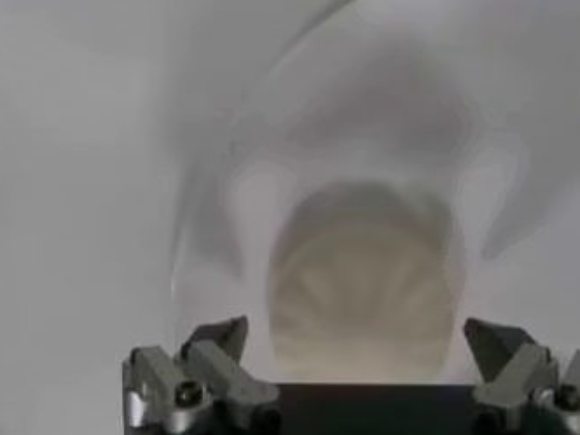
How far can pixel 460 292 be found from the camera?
10.12 inches

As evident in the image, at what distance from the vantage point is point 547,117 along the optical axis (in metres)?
0.244

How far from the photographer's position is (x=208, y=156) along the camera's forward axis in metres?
0.264

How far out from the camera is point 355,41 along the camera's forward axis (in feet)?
0.765

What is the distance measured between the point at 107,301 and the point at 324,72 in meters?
0.144

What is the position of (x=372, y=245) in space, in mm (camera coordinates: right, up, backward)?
(37, -12, -254)

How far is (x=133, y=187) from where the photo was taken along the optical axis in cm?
26.7

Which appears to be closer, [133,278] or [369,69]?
[369,69]

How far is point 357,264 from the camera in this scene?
10.03 inches

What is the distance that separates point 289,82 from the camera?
235 mm

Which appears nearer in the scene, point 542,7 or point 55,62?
point 542,7

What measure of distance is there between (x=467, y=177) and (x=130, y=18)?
0.168m

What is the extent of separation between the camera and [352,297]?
256 mm

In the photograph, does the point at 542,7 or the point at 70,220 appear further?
the point at 70,220

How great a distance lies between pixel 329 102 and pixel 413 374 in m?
0.129

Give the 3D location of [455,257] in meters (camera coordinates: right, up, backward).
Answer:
(0.075, -0.018, -0.256)

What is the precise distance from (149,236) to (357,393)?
0.461ft

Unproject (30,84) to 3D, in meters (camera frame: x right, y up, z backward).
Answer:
(-0.117, 0.061, -0.266)

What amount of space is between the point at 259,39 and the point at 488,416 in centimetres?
18.5

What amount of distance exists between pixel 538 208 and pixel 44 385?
243mm

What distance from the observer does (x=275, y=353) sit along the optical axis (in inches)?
10.20
